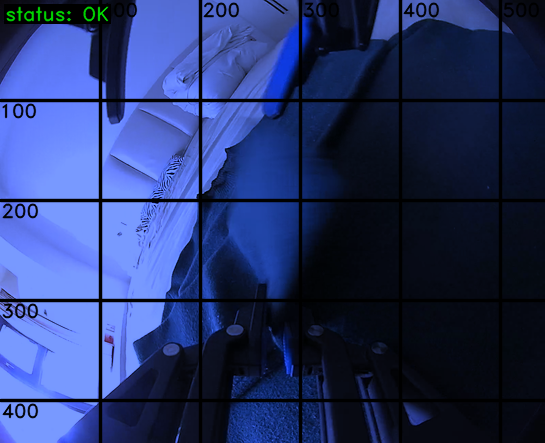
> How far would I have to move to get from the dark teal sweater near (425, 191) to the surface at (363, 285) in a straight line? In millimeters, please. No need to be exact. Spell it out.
Fifty-nine millimetres.
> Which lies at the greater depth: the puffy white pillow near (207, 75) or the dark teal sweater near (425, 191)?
The puffy white pillow.
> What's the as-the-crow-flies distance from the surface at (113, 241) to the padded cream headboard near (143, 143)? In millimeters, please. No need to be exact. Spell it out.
One thousand sixteen millimetres.
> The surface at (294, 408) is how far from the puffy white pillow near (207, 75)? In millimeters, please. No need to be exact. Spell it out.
One thousand two hundred eighty-seven millimetres.
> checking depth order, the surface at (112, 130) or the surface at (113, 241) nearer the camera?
The surface at (112, 130).
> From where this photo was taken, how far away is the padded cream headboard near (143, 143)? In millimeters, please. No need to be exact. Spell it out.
One thousand three hundred forty millimetres.
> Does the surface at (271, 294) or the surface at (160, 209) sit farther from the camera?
The surface at (160, 209).
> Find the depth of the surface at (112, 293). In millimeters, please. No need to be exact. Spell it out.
One thousand five hundred forty-two millimetres.
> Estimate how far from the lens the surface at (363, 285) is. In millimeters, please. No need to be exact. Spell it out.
Ninety-six millimetres.
